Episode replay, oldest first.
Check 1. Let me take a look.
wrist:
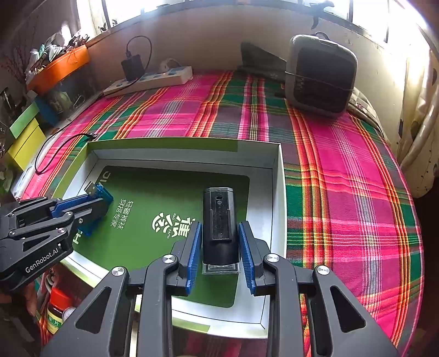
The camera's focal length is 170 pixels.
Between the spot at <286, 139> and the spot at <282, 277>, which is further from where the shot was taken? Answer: Looks like the spot at <286, 139>.
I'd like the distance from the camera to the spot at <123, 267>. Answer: Somewhere near 0.064 meters.
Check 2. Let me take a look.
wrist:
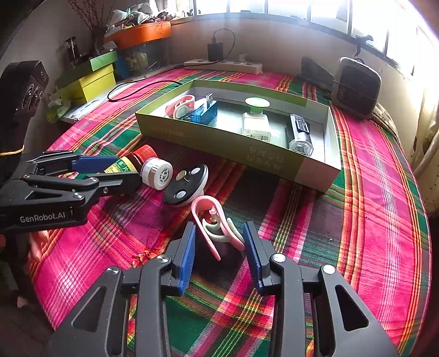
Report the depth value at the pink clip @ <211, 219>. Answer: I'd say 0.122 meters.
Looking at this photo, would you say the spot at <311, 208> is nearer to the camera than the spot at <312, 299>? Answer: Nope.
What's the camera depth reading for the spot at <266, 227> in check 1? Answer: Depth: 0.135 meters.
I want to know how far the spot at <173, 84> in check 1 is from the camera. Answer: That's 0.329 meters.
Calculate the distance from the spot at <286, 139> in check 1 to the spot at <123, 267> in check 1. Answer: Roughly 0.215 meters.
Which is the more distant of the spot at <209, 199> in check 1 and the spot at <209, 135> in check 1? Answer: The spot at <209, 135> in check 1 is the farther one.
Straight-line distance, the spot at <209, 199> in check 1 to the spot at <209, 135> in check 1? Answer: Estimated: 0.111 meters.
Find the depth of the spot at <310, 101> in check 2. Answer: Somewhere near 0.209 meters.
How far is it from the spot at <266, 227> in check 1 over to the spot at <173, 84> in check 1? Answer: My estimate is 0.358 meters.
